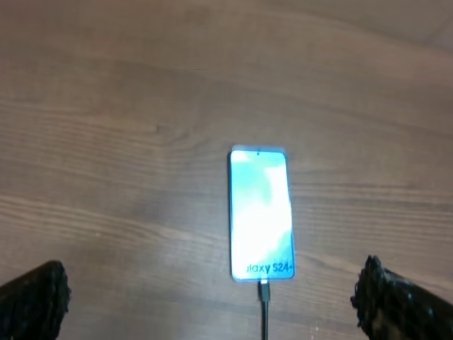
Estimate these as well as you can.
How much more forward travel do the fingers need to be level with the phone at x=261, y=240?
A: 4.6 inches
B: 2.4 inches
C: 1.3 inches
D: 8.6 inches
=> D
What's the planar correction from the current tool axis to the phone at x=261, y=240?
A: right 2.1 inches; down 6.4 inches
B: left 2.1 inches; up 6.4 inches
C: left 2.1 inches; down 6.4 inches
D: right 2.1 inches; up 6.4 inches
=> A
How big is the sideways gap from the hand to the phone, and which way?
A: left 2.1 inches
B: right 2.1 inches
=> B
